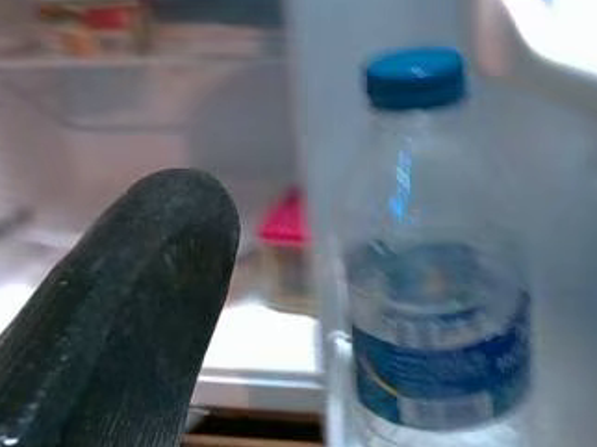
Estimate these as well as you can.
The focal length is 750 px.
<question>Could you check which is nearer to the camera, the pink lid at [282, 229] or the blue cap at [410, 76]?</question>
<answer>the blue cap</answer>
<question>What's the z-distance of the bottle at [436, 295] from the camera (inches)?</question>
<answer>9.0 in</answer>
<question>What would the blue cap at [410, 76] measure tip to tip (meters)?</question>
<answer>0.028 m</answer>
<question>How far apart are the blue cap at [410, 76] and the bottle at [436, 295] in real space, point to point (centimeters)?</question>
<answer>6.8 cm</answer>
